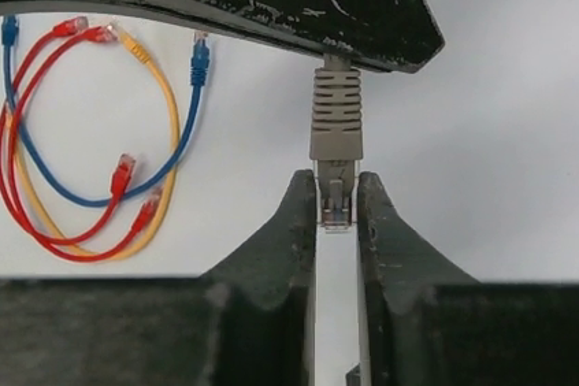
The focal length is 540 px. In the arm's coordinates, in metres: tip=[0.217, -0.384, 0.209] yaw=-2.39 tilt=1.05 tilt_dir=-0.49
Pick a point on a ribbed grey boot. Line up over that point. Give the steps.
Ribbed grey boot: at (337, 117)
Spot straight below the gripper: (505, 169)
Gap right in the image ≈ 0.016 m, after correcting for the viewing angle (in raw pixels, the point is left of the landing spot)
Gap up in the image ≈ 0.015 m
Image right, in the arm's axes = (cos(yaw), sin(yaw)) = (cos(-2.39), sin(-2.39)) = (-0.731, -0.683)
Image up, in the arm's axes = (-sin(yaw), cos(yaw)) = (0.683, -0.731)
Move = gap right × image right + gap up × image up = 0.016 × (-0.731, -0.683) + 0.015 × (0.683, -0.731) = (-0.001, -0.022) m
New position = tip + move = (0.217, -0.384) + (-0.001, -0.022) = (0.216, -0.406) m
Length of the move = √((-0.001)² + (-0.022)²) = 0.022 m
Already lined up (within 0.02 m)? 0.022 ≥ 0.02, so no
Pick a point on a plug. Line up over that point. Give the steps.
Plug: at (337, 197)
Spot straight below the gripper: (505, 169)
Gap right in the image ≈ 0.013 m, after correcting for the viewing angle (in raw pixels, the point is left of the landing spot)
Gap up in the image ≈ -0.002 m
Image right, in the arm's axes = (cos(yaw), sin(yaw)) = (cos(-2.39), sin(-2.39)) = (-0.731, -0.683)
Image up, in the arm's axes = (-sin(yaw), cos(yaw)) = (0.683, -0.731)
Move = gap right × image right + gap up × image up = 0.013 × (-0.731, -0.683) + (-0.002) × (0.683, -0.731) = (-0.011, -0.007) m
New position = tip + move = (0.217, -0.384) + (-0.011, -0.007) = (0.206, -0.391) m
Length of the move = √((-0.011)² + (-0.007)²) = 0.013 m
Already lined up (within 0.02 m)? 0.013 < 0.02, so yes
